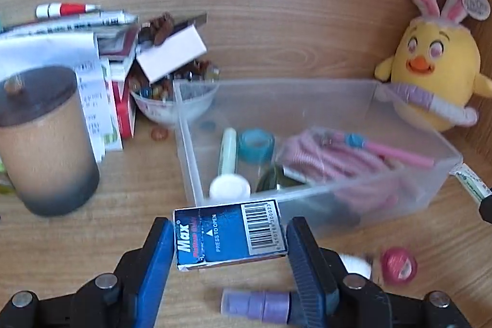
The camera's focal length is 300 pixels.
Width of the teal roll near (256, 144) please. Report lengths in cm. 3.9 centimeters.
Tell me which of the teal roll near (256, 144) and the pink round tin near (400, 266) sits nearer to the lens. The pink round tin.
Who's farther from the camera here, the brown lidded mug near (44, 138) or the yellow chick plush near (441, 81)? The yellow chick plush.
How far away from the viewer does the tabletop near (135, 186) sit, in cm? 27.6 centimeters.
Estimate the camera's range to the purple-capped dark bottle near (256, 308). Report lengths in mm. 172 millimeters.
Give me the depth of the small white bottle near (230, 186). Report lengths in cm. 21.0 centimeters.
